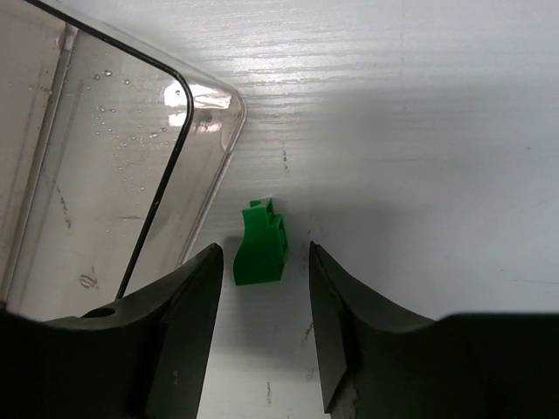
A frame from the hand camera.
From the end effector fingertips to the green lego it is 1.3 cm.
